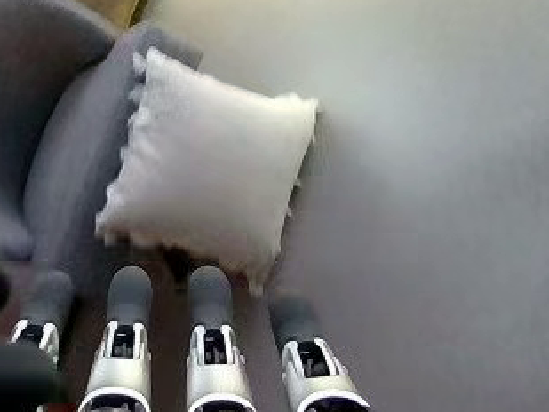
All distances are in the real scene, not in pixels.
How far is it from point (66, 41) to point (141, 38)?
283 millimetres

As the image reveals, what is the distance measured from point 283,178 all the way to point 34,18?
2.532 feet

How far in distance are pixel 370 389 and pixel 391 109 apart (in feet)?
1.688

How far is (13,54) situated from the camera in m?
1.494

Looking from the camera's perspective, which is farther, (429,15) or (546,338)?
(429,15)

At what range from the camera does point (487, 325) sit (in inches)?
34.33

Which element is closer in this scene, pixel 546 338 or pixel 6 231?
pixel 546 338

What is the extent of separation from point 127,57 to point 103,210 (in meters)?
0.376

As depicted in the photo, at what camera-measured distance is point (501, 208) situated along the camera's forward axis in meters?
0.918

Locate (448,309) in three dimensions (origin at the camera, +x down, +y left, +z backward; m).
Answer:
(0.149, -0.243, -0.921)

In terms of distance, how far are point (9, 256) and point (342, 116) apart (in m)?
0.828

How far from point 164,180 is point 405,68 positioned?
1.695 feet

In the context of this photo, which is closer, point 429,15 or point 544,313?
point 544,313

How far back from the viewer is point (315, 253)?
1153 millimetres

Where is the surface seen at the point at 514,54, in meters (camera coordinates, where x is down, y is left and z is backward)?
(-0.248, -0.368, -1.000)

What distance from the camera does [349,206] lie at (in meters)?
1.133

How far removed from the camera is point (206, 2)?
1.990m

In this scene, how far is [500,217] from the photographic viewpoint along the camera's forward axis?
91.6 centimetres

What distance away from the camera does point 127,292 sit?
0.158 m

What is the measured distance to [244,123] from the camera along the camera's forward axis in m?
1.174

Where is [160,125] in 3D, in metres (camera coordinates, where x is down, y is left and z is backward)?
(-0.168, 0.232, -1.117)
